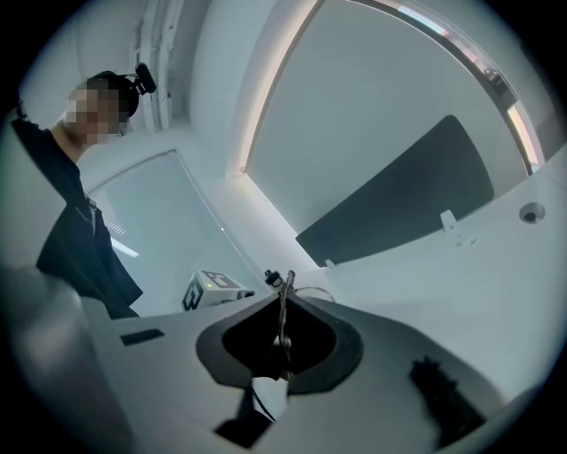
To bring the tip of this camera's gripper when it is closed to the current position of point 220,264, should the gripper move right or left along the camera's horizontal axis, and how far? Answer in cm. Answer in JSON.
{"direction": "left", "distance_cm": 43.3}

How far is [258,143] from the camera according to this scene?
0.858 metres

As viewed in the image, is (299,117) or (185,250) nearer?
(299,117)

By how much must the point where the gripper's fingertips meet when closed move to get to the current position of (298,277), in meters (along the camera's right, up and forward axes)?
(0.112, -0.341, 0.860)

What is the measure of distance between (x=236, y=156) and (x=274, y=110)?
463 millimetres

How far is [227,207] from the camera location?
3.287ft

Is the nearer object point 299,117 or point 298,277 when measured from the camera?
point 299,117

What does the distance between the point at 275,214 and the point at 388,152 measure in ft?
2.845

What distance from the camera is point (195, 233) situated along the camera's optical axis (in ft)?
2.836

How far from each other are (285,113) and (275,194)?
55.7cm

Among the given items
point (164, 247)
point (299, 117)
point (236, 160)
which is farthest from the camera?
point (236, 160)

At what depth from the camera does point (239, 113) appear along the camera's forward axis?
648 millimetres

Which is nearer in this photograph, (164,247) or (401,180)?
(401,180)

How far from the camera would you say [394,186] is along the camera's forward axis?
0.313 meters

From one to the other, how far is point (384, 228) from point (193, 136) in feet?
5.887

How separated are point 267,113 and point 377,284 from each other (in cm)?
101.0

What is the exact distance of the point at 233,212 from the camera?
100.3cm

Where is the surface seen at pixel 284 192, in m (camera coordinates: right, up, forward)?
(0.004, 0.230, 0.937)

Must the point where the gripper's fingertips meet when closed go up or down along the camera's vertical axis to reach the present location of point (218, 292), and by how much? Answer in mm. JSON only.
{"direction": "down", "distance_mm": 33}

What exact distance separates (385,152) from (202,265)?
1183 mm

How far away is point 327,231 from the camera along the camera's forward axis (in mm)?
587

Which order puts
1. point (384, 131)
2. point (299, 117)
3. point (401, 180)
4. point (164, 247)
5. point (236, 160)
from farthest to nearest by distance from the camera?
point (236, 160), point (164, 247), point (299, 117), point (384, 131), point (401, 180)

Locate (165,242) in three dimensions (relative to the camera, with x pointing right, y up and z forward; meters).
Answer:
(-0.851, -0.125, 0.764)

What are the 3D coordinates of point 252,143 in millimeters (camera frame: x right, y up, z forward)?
(-243, 618, 902)

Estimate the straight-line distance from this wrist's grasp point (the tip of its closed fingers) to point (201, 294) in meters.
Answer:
0.106

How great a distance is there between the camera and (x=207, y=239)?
88.1 cm

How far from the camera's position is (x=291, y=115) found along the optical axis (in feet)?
1.957
